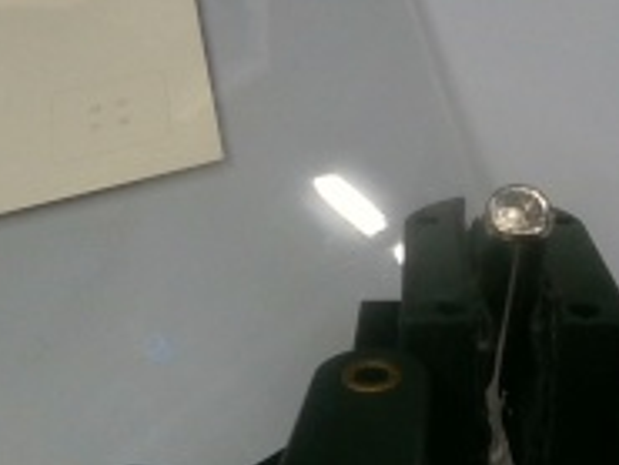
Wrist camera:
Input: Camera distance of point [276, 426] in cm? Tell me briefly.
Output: About 12.9 centimetres from the camera.
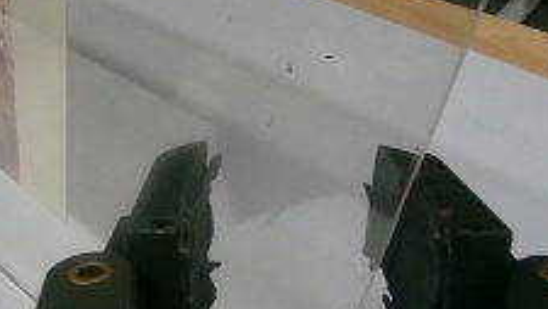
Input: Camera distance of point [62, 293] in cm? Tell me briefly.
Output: About 6.8 centimetres from the camera.
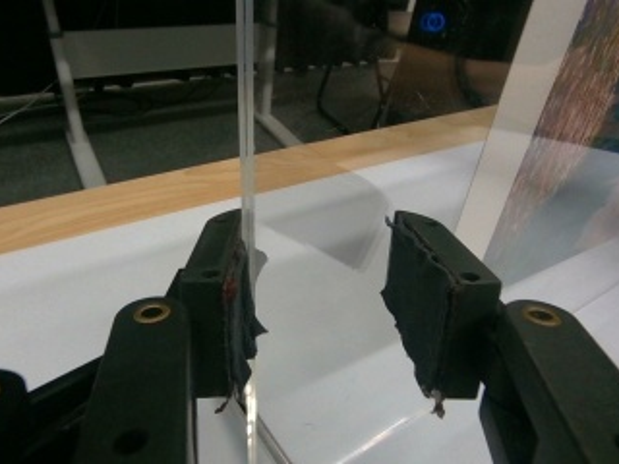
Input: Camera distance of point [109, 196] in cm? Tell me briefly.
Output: About 31.3 centimetres from the camera.
